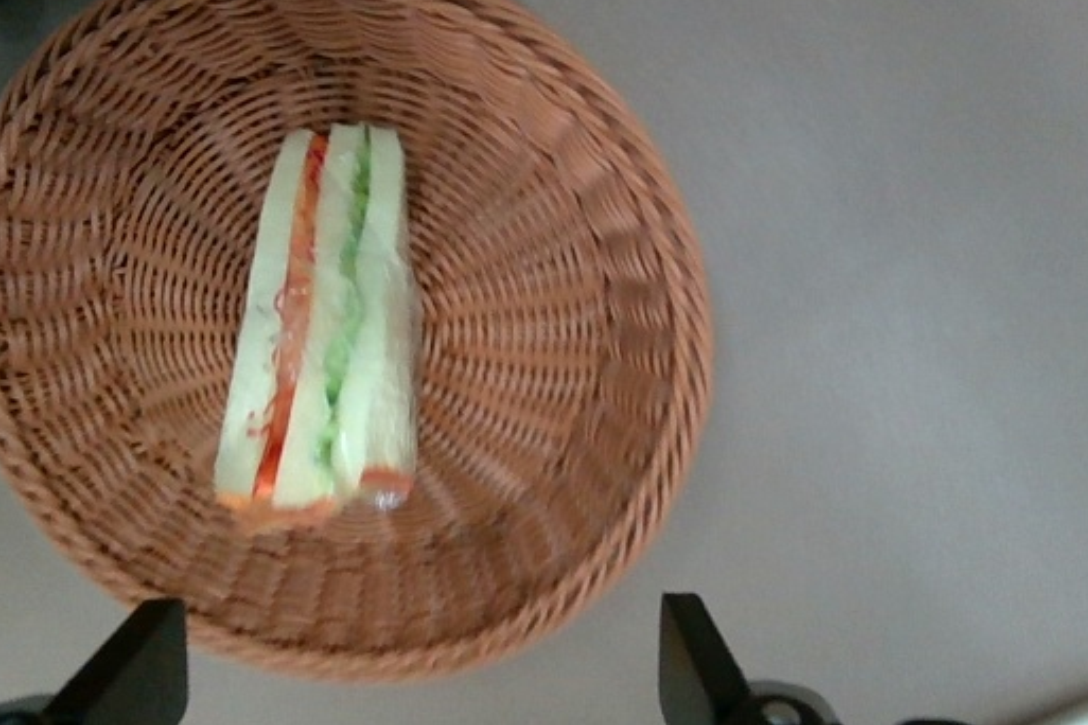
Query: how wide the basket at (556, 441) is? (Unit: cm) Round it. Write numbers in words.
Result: twenty-nine centimetres
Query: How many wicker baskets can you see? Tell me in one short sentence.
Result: There is one wicker basket.
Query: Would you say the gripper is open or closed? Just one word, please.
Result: Open
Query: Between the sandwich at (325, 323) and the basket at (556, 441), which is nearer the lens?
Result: the sandwich
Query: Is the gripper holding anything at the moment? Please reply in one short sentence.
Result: No, there is nothing between the gripper's fingers.
